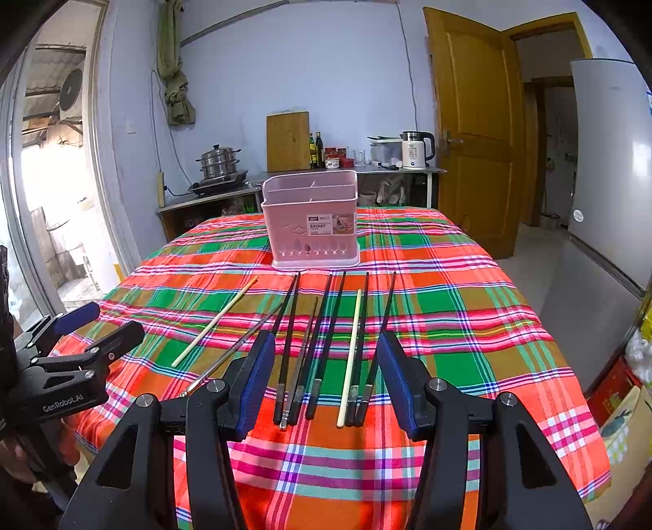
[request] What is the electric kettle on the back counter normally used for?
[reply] Boiling water
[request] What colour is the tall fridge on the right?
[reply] The fridge is silvery grey.
[request] Let me know the depth of pixel column 413, row 411. In centimeters, please.
[reply] 6.6 centimetres
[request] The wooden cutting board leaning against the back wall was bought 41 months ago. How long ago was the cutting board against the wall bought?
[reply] 41 months ago
[request] For the log: distance between the plaid tablecloth near column 448, row 318 and the kettle near column 416, row 150 in centimeters?
[reply] 131.7 centimetres
[request] Estimate the depth separation of the kettle near column 416, row 150 relative to the pink utensil basket near column 312, row 224. In centimeters, please.
[reply] 88.7 centimetres
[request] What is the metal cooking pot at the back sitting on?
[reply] A stove
